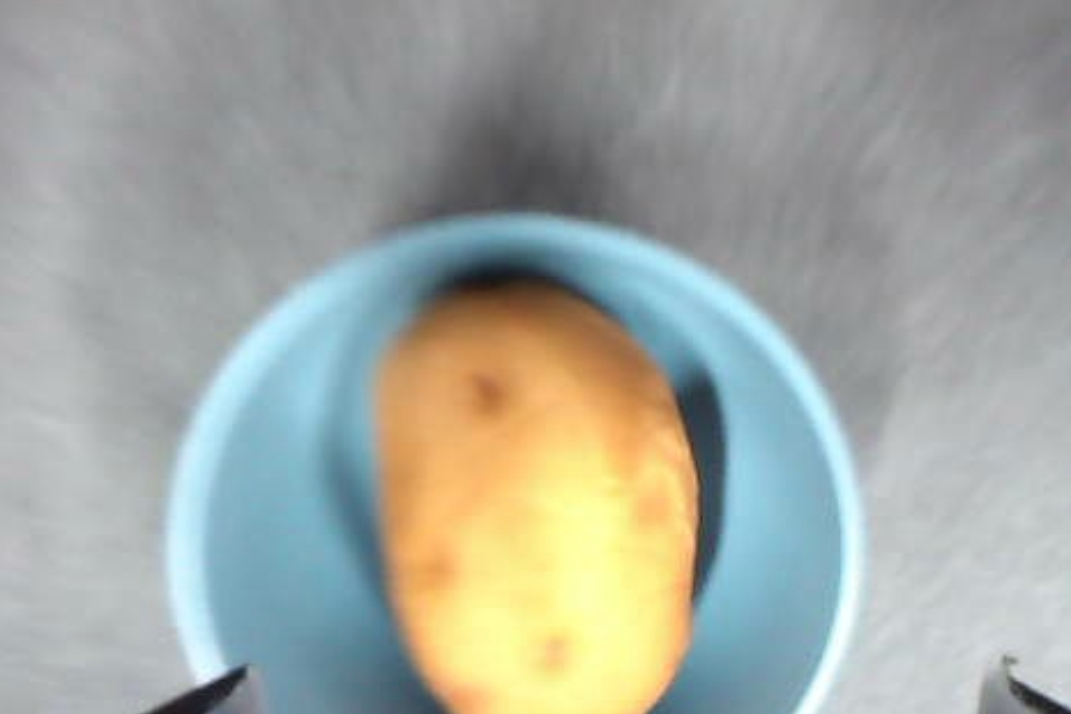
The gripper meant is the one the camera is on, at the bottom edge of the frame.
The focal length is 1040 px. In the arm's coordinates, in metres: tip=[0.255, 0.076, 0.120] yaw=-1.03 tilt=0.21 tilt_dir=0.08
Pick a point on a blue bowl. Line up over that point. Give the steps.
Blue bowl: pixel (781, 634)
Going straight down, the gripper lands at: (607, 585)
Gap right in the picture ≈ 0.036 m
Gap up in the picture ≈ -0.016 m
Picture right, in the arm's axes = (cos(yaw), sin(yaw)) = (cos(-1.03), sin(-1.03)) = (0.515, -0.857)
Picture up, in the arm's axes = (-sin(yaw), cos(yaw)) = (0.857, 0.515)
Move = gap right × picture right + gap up × picture up = 0.036 × (0.515, -0.857) + (-0.016) × (0.857, 0.515) = (0.005, -0.039) m
New position = tip + move = (0.255, 0.076) + (0.005, -0.039) = (0.260, 0.037) m
Distance to move = √(0.005² + (-0.039)²) = 0.039 m
Already lined up (within 0.02 m)? 0.039 ≥ 0.02, so no
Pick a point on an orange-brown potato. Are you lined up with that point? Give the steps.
Orange-brown potato: pixel (537, 523)
Going straight down, the gripper lands at: (607, 585)
Gap right in the picture ≈ -0.013 m
Gap up in the picture ≈ 0.011 m
Picture right, in the arm's axes = (cos(yaw), sin(yaw)) = (cos(-1.03), sin(-1.03)) = (0.515, -0.857)
Picture up, in the arm's axes = (-sin(yaw), cos(yaw)) = (0.857, 0.515)
Move = gap right × picture right + gap up × picture up = -0.013 × (0.515, -0.857) + 0.011 × (0.857, 0.515) = (0.003, 0.017) m
New position = tip + move = (0.255, 0.076) + (0.003, 0.017) = (0.258, 0.093) m
Distance to move = √(0.003² + 0.017²) = 0.017 m
Lined up (within 0.02 m)? 0.017 < 0.02, so yes
